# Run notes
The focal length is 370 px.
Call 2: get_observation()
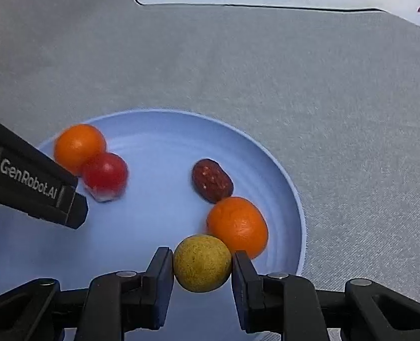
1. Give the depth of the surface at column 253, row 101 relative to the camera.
12.7 inches
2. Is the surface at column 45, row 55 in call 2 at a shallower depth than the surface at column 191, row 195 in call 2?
no
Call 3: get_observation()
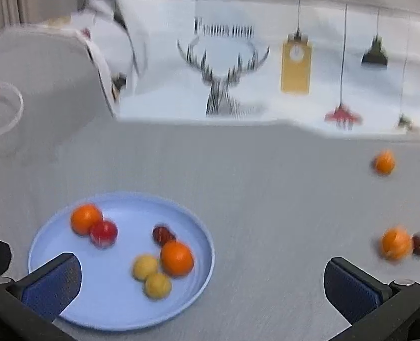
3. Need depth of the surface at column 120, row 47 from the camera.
28.0 inches
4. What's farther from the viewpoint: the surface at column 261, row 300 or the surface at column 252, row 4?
the surface at column 252, row 4
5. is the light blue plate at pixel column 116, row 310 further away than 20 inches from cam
no
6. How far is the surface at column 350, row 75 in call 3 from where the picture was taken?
28.3 inches
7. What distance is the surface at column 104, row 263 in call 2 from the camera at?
8.5 inches
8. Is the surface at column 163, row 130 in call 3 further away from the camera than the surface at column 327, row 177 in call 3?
yes
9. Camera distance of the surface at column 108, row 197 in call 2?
9.3 inches
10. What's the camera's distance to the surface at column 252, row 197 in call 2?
9.4 inches
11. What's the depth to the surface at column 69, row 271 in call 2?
8.3 inches
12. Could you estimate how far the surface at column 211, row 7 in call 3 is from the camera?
28.8 inches
